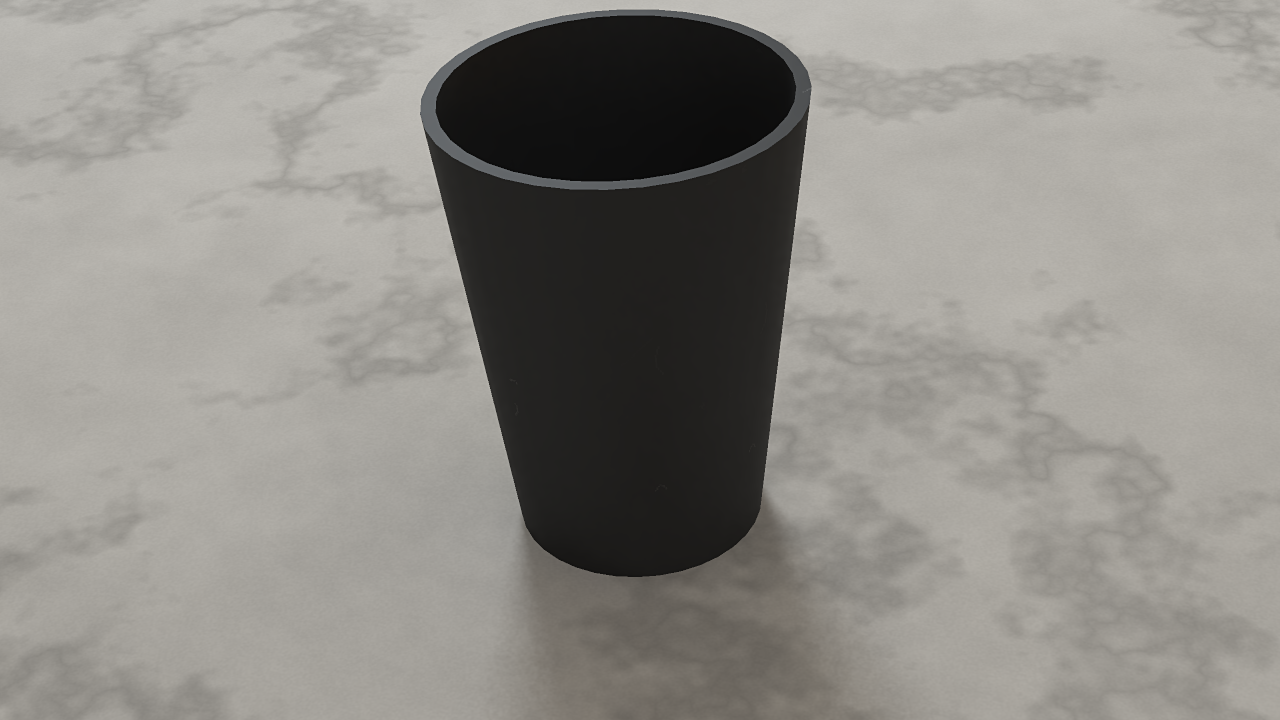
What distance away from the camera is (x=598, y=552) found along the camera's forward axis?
1.425ft

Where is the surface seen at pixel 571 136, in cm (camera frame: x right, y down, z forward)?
(-1.5, -4.8, 44.2)

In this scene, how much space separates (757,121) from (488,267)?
68 mm

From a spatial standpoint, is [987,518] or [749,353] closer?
[749,353]

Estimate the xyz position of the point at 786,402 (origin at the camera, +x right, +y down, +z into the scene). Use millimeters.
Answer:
(35, 10, 487)

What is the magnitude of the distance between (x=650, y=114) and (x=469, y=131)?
0.138 ft

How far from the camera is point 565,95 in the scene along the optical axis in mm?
437

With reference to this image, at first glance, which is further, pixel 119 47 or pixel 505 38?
pixel 119 47

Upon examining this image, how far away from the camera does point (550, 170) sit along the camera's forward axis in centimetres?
44.3

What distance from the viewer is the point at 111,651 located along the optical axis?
42.6 centimetres

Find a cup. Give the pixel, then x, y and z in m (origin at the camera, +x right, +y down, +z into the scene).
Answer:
(626, 272), at (-0.003, -0.016, 0.383)

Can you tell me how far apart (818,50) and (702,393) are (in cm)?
25.8

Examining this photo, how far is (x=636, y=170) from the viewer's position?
447mm

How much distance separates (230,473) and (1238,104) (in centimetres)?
31.1

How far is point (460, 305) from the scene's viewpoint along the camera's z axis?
0.529 meters

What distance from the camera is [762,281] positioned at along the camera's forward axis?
0.402 metres

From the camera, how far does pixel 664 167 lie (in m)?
0.446

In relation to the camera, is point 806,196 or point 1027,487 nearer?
point 1027,487
